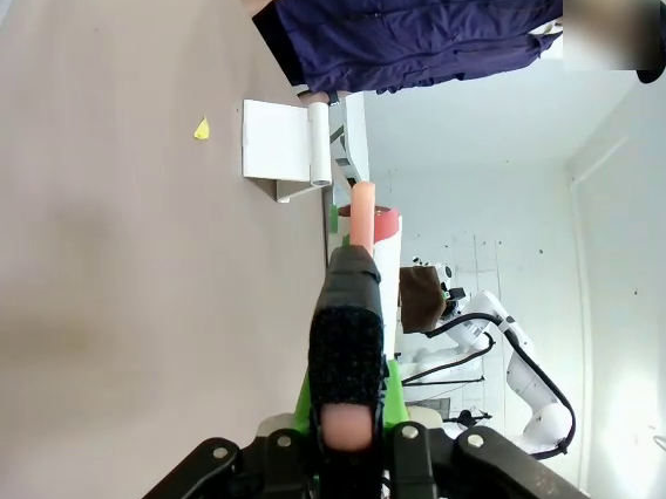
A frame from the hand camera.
[request] Kindly provide the distance between the surface at (39, 489) and the scrap located at (202, 128).
[reply] 337 millimeters
[request] How far off is the scrap located at (202, 128) from whoever took this picture?
[reply] 391 millimeters
[request] Hey, which is nearer the camera, the surface at (549, 421) or the surface at (665, 389)?
[reply] the surface at (549, 421)
